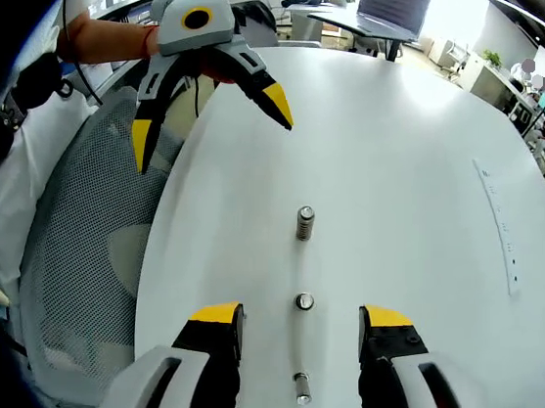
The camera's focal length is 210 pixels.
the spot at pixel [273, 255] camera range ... 22.1 centimeters
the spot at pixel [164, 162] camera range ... 31.5 centimeters
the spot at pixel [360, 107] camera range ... 34.4 centimeters
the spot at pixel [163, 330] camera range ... 18.4 centimeters
